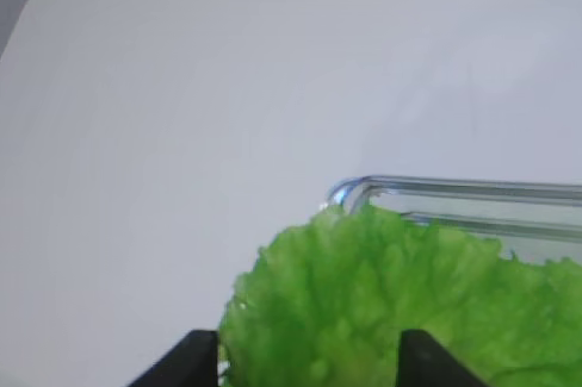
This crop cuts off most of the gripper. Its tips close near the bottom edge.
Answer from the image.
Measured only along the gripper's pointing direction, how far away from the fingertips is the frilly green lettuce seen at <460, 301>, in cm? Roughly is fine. 4cm.
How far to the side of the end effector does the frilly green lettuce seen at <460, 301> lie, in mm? Close to 42mm right.
